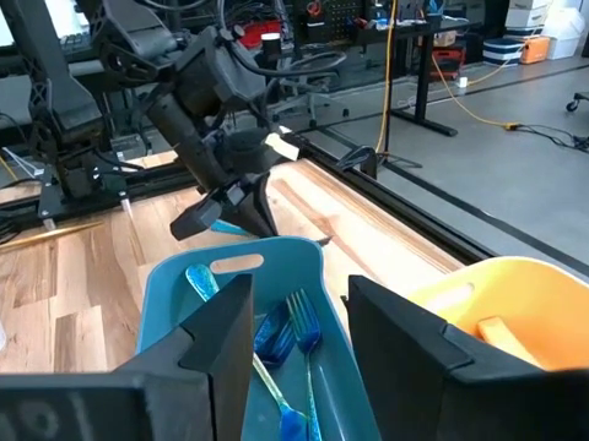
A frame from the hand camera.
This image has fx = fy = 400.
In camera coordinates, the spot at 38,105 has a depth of 47.9 centimeters.
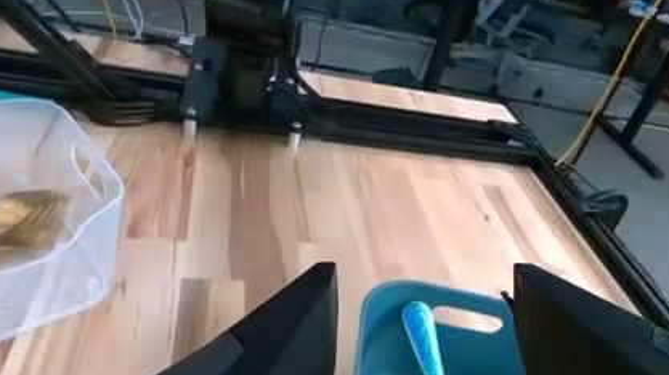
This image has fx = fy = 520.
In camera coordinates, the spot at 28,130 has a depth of 40.1 centimeters.
